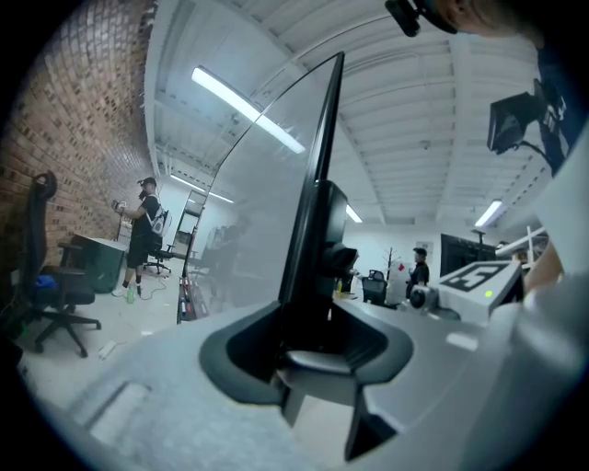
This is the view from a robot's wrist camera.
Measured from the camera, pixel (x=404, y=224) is two hundred ninety centimetres away.
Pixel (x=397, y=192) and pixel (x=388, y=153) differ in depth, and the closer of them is pixel (x=388, y=153).
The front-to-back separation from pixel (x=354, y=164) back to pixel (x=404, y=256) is eighty-nine centimetres.
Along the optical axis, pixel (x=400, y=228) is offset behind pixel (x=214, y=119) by one hundred forty-four centimetres.
